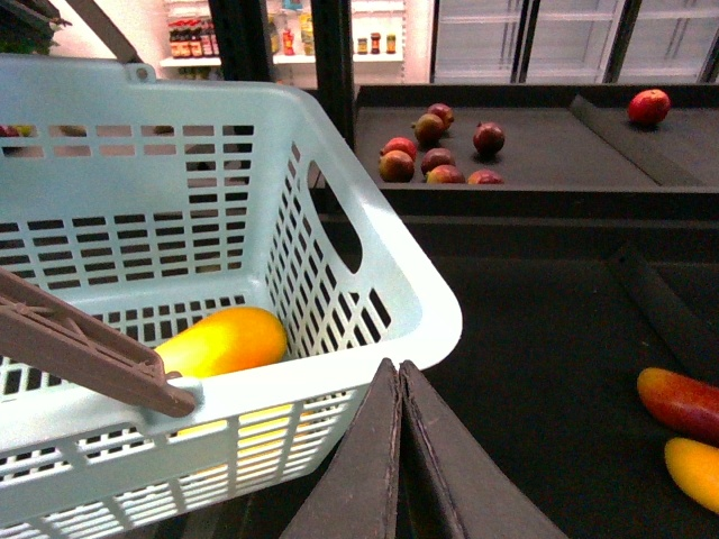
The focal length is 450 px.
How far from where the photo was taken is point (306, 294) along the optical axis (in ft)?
1.169

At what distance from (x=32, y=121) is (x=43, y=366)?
0.922ft

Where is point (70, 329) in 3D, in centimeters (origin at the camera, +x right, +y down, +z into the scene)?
(-7.5, 1.4, 11.5)

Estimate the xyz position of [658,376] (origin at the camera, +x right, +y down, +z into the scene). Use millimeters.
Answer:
(358, 122, 531)

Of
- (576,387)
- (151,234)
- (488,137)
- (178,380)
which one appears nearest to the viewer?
(178,380)

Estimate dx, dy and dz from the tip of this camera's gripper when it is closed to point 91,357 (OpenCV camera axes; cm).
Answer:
(-7.7, -0.1, 1.4)

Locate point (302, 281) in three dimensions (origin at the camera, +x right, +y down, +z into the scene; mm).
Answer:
(-44, 5, 344)

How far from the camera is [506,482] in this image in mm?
65

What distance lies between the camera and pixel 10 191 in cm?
32.8

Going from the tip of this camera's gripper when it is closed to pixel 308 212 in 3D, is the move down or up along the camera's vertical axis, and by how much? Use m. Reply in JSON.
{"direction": "up", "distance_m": 0.068}

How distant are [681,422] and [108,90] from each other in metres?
0.645

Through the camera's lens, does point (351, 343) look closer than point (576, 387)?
Yes

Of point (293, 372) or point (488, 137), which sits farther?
point (488, 137)

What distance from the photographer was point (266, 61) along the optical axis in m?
0.736

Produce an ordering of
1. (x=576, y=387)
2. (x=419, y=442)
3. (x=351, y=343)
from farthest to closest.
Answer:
1. (x=576, y=387)
2. (x=351, y=343)
3. (x=419, y=442)

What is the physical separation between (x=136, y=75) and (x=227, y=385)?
0.270 meters

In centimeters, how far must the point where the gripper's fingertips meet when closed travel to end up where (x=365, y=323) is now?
17.8

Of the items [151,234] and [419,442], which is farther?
[151,234]

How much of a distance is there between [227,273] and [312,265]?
0.132m

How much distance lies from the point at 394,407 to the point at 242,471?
0.205 m

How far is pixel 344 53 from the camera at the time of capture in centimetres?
69.2

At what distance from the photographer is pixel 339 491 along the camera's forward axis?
6.3cm

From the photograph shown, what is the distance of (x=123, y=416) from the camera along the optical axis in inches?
5.27

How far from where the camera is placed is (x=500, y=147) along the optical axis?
1.137 meters

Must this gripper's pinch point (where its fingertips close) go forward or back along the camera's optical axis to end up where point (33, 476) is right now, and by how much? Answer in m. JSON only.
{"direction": "forward", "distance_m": 0.069}

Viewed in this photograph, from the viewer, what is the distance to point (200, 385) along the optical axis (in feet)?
0.487

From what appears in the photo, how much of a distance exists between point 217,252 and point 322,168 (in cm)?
18.1
